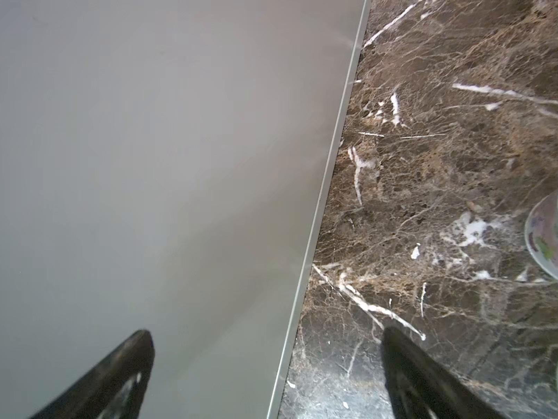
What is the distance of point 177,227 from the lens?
5.00 inches

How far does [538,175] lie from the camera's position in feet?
0.657

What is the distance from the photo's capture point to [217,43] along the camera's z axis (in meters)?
0.134

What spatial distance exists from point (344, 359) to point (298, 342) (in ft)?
0.166

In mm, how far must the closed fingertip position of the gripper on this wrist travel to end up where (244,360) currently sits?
124

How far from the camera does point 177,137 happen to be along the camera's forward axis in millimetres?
121

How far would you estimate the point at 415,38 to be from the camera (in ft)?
0.936

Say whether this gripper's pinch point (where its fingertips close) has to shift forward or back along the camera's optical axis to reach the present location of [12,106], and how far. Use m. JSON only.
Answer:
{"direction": "back", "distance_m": 0.023}

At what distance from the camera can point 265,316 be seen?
0.696 ft

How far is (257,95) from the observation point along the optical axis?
167 millimetres

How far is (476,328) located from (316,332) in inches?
5.35

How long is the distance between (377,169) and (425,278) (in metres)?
0.113

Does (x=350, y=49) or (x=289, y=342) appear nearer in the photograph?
(x=289, y=342)

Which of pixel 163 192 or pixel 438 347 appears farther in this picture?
pixel 438 347

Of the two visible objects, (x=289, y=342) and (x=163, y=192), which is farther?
(x=289, y=342)

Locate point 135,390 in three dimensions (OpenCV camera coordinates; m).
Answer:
(-0.051, 0.060, 0.081)

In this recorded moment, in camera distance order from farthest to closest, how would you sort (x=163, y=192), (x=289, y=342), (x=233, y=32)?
(x=289, y=342), (x=233, y=32), (x=163, y=192)

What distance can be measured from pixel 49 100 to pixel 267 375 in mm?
249

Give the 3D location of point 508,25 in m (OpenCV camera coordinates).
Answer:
(0.223, -0.168, 0.239)

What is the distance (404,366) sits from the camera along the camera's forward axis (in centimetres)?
8.1

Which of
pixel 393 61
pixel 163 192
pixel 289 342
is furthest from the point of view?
pixel 393 61

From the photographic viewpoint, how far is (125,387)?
0.077 metres

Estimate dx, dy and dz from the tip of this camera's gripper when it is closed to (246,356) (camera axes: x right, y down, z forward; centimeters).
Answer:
(-2.2, 6.5, 10.2)

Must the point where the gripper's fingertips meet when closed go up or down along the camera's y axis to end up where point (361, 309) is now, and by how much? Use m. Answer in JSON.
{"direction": "down", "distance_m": 0.044}

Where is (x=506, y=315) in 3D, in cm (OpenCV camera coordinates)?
(17.3, 7.6, 18.9)

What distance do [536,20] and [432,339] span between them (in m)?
0.289

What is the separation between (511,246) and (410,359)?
0.615 ft
